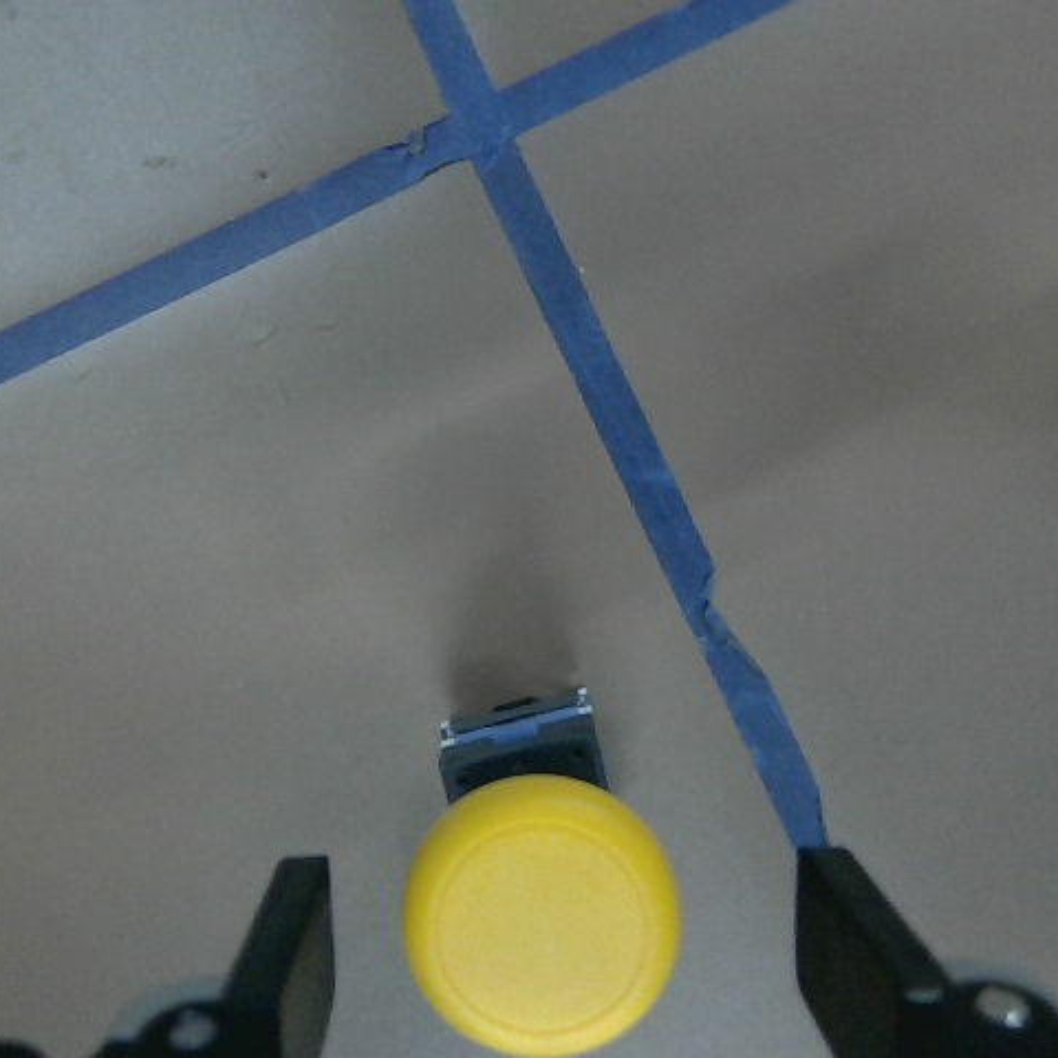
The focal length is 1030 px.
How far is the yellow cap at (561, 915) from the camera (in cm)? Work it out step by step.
True size ≈ 4.3 cm
Edges: (404, 915), (677, 915)
Size in pixels = 677 - 404 = 273 px
Depth = focal length · true size / size in pixels = 1030 · 4.3 / 273 = 16.2 cm
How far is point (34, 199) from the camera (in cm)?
21.7
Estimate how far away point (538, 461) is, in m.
0.21
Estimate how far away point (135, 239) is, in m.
0.22
